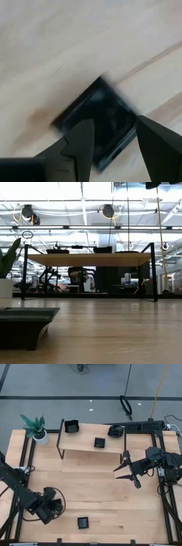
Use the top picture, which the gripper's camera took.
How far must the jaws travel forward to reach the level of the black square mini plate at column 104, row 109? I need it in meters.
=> 0.028 meters
